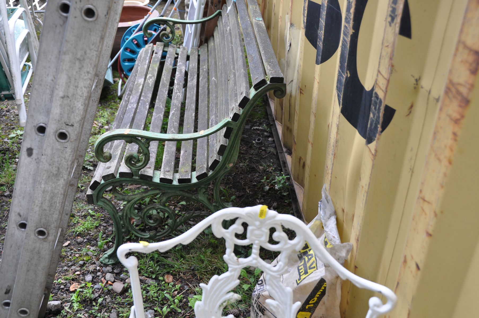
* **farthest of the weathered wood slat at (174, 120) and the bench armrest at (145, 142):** The weathered wood slat
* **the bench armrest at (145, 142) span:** 0.53 m
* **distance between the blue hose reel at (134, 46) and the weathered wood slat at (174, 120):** 1.20 m
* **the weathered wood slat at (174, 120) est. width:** 0.04 m
